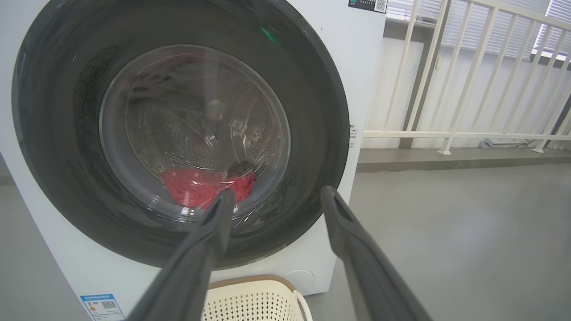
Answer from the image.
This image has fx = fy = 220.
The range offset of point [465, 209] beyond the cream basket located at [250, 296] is 0.57 meters.
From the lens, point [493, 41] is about 1.40 meters away.
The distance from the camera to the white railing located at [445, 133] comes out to 1.58 meters.
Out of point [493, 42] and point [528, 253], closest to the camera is point [528, 253].
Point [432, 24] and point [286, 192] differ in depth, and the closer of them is point [286, 192].
